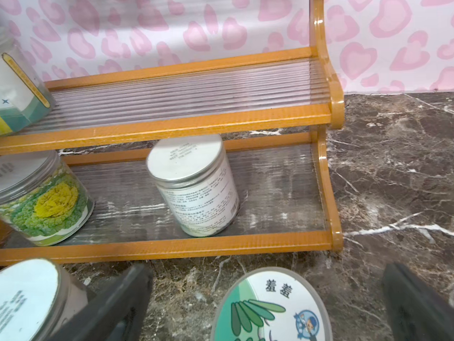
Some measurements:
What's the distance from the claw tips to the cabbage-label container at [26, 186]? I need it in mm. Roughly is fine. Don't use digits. three hundred twenty-seven millimetres
